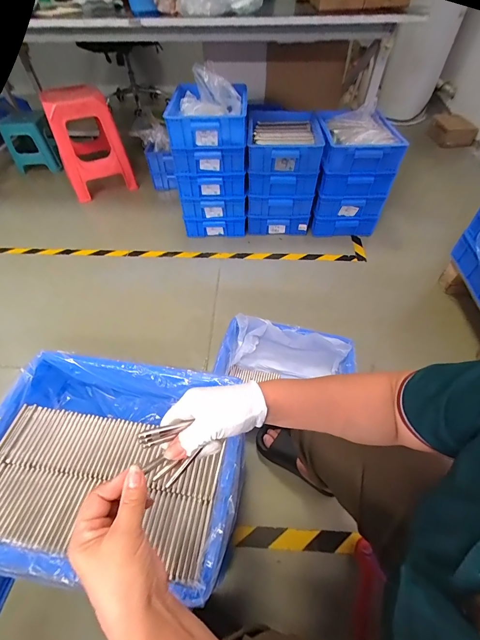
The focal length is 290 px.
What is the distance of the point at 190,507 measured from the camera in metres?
0.426

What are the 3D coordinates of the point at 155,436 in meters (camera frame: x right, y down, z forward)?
(-0.086, 0.119, 0.300)

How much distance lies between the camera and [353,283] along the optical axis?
4.378ft

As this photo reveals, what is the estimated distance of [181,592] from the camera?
14.20 inches

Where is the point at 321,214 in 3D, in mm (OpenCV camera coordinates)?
(367, -474, 1327)

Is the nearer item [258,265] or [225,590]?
[225,590]

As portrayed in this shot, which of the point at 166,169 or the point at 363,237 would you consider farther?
the point at 166,169

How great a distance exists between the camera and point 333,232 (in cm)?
138.6

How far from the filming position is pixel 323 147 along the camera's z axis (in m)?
1.092

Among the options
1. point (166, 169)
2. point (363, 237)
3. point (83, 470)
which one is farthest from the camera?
point (166, 169)

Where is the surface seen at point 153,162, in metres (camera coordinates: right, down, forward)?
(-0.452, -0.824, 1.542)

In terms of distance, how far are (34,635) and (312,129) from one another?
1.726 metres

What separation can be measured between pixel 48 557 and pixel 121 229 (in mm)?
1416

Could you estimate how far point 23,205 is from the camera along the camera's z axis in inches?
64.73

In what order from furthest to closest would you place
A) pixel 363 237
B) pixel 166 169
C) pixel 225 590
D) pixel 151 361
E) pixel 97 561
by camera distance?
pixel 166 169 > pixel 363 237 > pixel 151 361 > pixel 225 590 > pixel 97 561

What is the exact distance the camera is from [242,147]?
1074mm

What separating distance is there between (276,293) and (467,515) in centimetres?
113.5

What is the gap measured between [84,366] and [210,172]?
0.926m

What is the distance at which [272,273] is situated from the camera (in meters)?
1.295

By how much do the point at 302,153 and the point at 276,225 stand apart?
33.8cm

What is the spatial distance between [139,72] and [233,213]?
1.753 meters

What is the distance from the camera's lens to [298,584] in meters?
0.673
